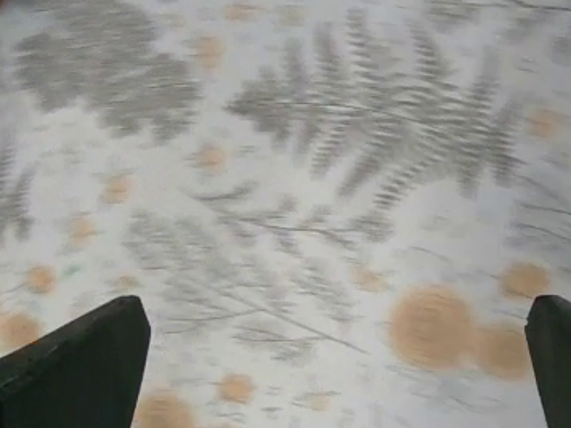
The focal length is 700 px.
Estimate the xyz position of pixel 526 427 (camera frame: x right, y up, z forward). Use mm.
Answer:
(127, -112, 353)

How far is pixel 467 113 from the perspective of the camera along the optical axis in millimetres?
349

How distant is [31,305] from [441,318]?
0.251m

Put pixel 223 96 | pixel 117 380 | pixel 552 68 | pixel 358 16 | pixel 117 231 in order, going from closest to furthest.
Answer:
pixel 117 380, pixel 552 68, pixel 358 16, pixel 223 96, pixel 117 231

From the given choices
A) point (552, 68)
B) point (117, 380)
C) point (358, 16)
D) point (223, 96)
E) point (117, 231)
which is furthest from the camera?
point (117, 231)

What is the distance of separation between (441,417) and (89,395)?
0.935ft

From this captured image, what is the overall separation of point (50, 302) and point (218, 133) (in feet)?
0.496

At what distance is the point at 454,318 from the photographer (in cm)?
36.0

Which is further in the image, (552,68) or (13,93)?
(13,93)

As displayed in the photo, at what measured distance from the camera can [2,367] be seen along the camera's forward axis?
10.5 centimetres

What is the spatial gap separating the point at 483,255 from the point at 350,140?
92 millimetres

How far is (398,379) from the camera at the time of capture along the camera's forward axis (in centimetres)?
37.2

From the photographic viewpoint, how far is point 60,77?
0.419 m

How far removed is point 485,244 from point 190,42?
0.641 ft

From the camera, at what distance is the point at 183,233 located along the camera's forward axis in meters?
0.403

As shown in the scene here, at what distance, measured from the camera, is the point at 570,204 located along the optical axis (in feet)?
1.107

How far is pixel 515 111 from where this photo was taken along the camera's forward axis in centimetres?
34.2

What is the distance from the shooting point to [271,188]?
1.262 ft

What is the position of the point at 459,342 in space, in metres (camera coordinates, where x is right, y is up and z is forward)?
(0.092, -0.068, 0.360)

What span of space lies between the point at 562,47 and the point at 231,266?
0.690 feet

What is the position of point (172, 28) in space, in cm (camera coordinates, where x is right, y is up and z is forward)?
(-6.2, 10.4, 39.5)

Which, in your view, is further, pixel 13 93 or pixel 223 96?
pixel 13 93

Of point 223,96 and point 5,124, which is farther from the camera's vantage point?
point 5,124
